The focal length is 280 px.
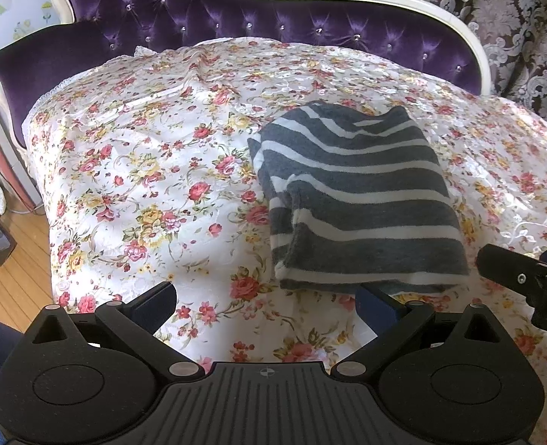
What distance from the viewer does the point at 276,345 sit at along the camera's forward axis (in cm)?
17.3

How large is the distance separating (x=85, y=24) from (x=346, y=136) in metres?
0.755

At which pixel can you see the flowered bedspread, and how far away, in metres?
(148, 164), 0.304 metres

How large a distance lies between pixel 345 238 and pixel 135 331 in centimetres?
14.4

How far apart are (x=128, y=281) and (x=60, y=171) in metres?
0.214

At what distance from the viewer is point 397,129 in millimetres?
282

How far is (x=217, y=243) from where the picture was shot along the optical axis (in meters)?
0.232

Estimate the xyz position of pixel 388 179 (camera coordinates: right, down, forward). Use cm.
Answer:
(9.8, -3.7, 22.7)

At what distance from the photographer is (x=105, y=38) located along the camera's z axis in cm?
55.5

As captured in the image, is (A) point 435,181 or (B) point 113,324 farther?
(A) point 435,181

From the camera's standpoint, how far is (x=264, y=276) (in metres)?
0.208

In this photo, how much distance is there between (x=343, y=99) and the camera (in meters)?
0.380

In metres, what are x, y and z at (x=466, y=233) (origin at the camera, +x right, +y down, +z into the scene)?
(0.196, 0.011, 0.240)

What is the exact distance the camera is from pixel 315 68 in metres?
0.485

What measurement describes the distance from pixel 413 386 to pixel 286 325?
13.7 cm

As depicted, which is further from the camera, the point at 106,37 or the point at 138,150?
the point at 106,37

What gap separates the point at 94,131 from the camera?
35.0 cm
